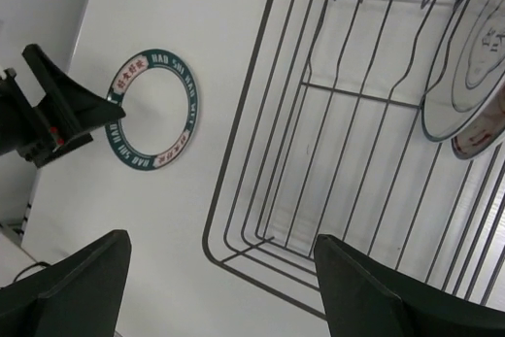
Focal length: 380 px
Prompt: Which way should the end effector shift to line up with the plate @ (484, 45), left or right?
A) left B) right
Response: B) right

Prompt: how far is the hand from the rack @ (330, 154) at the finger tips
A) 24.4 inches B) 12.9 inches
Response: B) 12.9 inches

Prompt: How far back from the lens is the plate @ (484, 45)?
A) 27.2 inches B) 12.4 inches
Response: B) 12.4 inches

